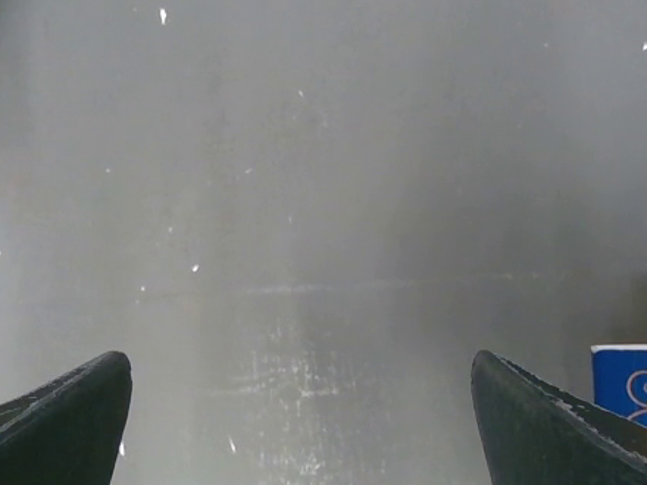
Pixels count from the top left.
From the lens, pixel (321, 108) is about 8.3 in away.
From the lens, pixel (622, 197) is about 6.4 in away.
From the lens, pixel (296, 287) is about 8.3 in away.
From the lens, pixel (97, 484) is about 4.8 in away.
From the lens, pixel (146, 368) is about 9.6 in away.
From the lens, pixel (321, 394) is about 8.0 in away.
